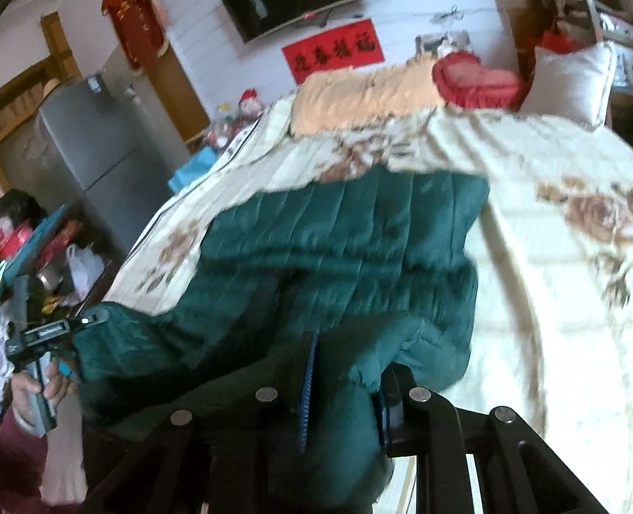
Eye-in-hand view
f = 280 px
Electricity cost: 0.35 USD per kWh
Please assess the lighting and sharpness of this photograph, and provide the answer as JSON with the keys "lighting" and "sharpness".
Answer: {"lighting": "bright over the bed, darker at the left side", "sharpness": "somewhat soft"}
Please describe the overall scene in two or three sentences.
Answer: The scene is an indoor room with a bed covered in a cream floral fabric, on which a dark green quilted item is spread out. Several cushions rest along the far side of the bed, below a red sign with dark characters on a white wall. A grey refrigerator-like appliance and assorted clutter are visible at the left, and black gripper parts appear at the bottom.
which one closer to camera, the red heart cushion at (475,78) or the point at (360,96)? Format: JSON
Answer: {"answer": "red heart cushion"}
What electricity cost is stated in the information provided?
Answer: The stated electricity cost is 0.35 USD per kWh.
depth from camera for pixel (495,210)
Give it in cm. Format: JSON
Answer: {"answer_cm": 32.8}
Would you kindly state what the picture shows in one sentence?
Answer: The picture shows a dark green quilted item lying on a bed with a floral cover, with black gripper parts in the foreground and a hand holding a device at the left.
